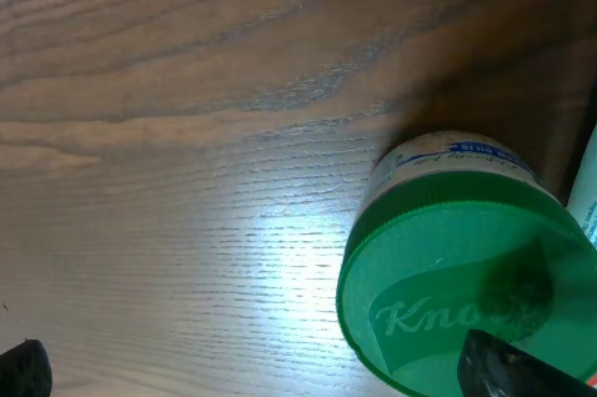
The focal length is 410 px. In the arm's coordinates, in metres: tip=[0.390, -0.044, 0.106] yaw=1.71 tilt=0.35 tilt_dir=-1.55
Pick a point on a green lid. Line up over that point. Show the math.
Green lid: pixel (472, 257)
Where the gripper would land: (331, 208)
Gap right in the picture ≈ 0.047 m
Gap up in the picture ≈ 0.022 m (as if seen from straight overhead; perspective puts the point's pixel below the landing spot)
Picture right, in the arm's axes = (cos(yaw), sin(yaw)) = (cos(1.71), sin(1.71)) = (-0.139, 0.990)
Picture up, in the arm's axes = (-sin(yaw), cos(yaw)) = (-0.990, -0.139)
Move = gap right × picture right + gap up × picture up = 0.047 × (-0.139, 0.990) + 0.022 × (-0.990, -0.139) = (-0.028, 0.043) m
Target = tip + move = (0.390, -0.044) + (-0.028, 0.043) = (0.362, -0.001) m
Distance to move = √((-0.028)² + 0.043²) = 0.051 m
Lined up before moving (within 0.02 m)? 0.051 ≥ 0.02, so no
